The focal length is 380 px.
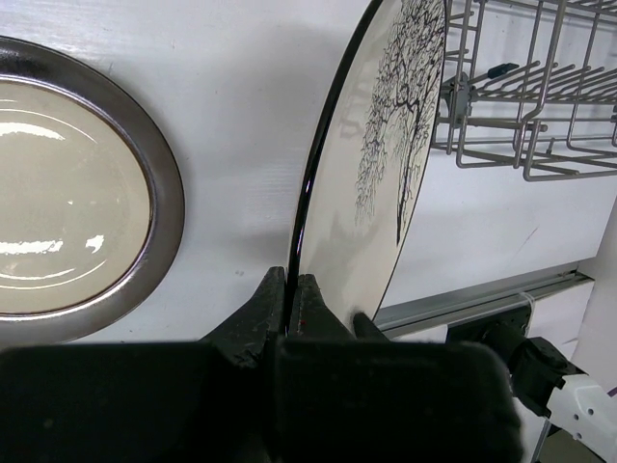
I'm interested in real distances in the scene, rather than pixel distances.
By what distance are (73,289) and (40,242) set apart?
0.046 meters

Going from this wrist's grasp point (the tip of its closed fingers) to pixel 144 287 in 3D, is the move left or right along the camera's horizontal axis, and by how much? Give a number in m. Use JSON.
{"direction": "left", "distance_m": 0.133}

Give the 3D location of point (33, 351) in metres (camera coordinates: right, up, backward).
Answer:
(-0.025, -0.011, -0.034)

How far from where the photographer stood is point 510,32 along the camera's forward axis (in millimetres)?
442

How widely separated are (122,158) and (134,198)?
3.3 cm

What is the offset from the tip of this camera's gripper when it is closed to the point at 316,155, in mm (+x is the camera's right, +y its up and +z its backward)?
(9, 43, 24)

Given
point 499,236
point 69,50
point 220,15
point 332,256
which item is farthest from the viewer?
point 499,236

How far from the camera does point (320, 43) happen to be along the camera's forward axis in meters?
0.348

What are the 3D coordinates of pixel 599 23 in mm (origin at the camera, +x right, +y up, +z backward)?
(379, 276, -490)

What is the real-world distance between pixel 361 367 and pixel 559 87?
624 mm

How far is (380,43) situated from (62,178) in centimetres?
25.8

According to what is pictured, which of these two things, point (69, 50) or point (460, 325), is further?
point (460, 325)

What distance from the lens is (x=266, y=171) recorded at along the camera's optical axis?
1.198 ft

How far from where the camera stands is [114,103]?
0.269 meters

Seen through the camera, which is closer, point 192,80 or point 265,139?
point 192,80

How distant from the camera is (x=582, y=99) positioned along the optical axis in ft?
1.658

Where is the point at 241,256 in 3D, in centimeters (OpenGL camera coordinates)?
(-6.8, -2.1, -38.3)

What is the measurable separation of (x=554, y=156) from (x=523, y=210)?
102 millimetres

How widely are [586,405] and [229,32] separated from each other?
0.570 metres

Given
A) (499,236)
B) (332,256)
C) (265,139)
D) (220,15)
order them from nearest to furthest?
(332,256) → (220,15) → (265,139) → (499,236)

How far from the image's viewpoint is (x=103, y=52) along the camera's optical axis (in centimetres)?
27.7

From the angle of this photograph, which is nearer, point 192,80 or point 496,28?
point 192,80

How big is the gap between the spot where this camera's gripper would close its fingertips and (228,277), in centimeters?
24.8

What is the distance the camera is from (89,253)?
308mm

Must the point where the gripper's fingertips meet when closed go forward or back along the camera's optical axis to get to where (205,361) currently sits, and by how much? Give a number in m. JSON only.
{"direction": "back", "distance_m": 0.108}

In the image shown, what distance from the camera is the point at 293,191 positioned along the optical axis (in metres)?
0.386

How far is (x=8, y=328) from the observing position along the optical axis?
0.954 ft
